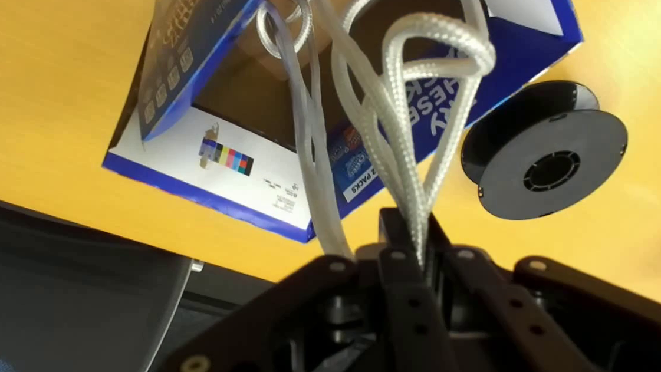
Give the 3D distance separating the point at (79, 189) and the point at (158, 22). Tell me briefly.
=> roughly 34.7 centimetres
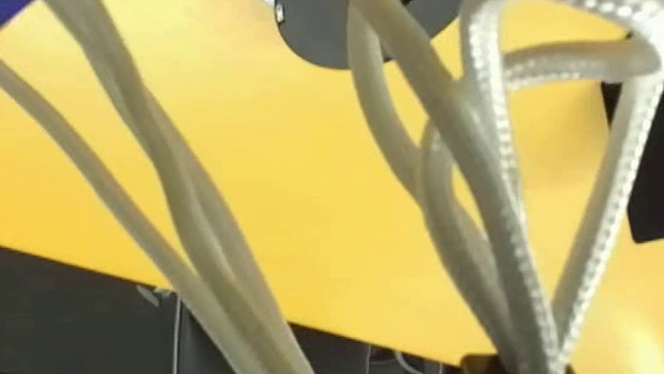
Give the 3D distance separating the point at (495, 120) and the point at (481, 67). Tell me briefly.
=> roughly 1.0 centimetres
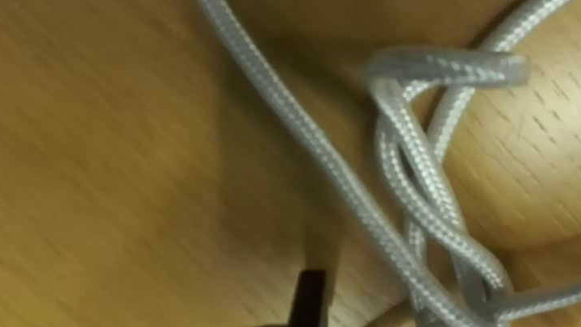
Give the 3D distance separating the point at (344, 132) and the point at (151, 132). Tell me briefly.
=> roughly 5.4 centimetres
